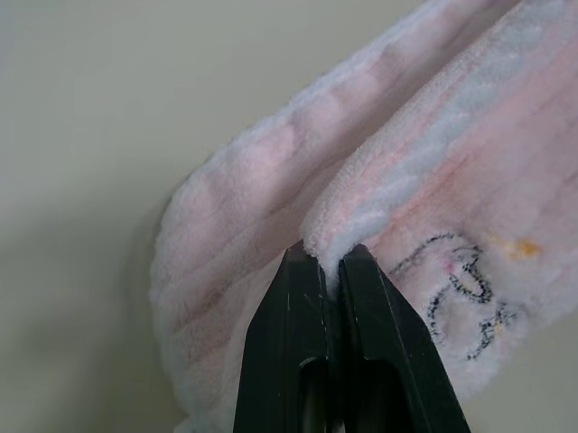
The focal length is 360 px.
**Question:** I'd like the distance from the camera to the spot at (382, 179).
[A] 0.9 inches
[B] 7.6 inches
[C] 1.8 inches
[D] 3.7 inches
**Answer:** [D]

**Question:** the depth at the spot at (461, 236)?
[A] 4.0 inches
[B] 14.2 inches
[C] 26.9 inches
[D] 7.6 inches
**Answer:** [A]

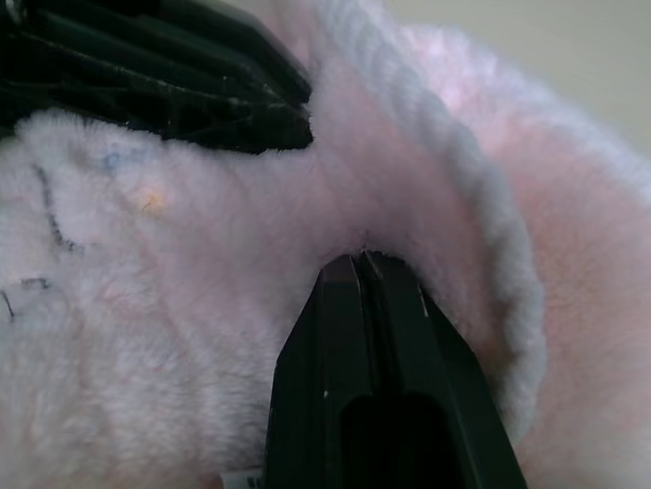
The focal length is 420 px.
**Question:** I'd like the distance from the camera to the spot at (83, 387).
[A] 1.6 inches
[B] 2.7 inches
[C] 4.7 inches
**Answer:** [B]

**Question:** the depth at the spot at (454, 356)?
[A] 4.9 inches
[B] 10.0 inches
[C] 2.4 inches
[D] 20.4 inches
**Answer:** [C]

